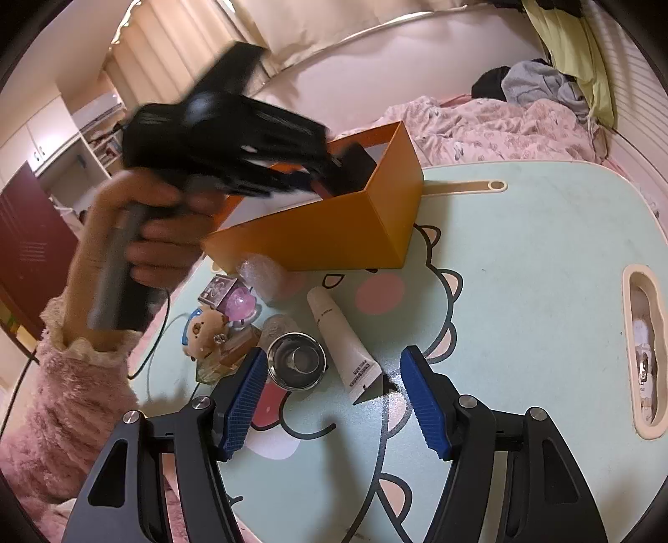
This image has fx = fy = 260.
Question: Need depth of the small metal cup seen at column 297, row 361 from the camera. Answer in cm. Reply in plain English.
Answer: Around 14.3 cm.

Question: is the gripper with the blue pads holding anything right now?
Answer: no, its blue-padded jaws are open with nothing between them.

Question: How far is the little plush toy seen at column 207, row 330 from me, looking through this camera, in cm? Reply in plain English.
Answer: Estimated at 20.4 cm.

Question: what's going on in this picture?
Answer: someone in a fluffy pink sleeve is holding a black gripper device by an orange box on a pale green table with a few small items, with a bed behind it and another gripper's open jaws in the foreground.

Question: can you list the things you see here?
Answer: there's an orange box, a white tube, a small metal cup, a little bear figure, a pale green table, a hand holding a black gripper device, and a bed with pink bedding.

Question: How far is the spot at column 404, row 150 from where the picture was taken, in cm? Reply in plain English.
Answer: That's 19.1 cm.

